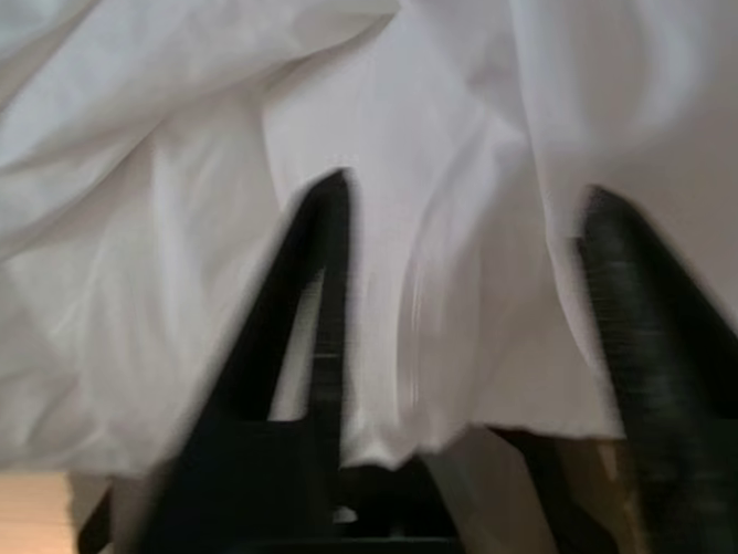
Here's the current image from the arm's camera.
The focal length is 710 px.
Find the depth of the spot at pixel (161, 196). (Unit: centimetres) 27.9cm
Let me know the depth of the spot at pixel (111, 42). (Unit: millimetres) 242mm
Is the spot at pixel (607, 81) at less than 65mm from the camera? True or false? False
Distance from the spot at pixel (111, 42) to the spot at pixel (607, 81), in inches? 6.9in
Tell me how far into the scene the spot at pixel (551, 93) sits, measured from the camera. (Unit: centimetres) 13.4cm
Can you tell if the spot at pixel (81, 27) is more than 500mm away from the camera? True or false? False
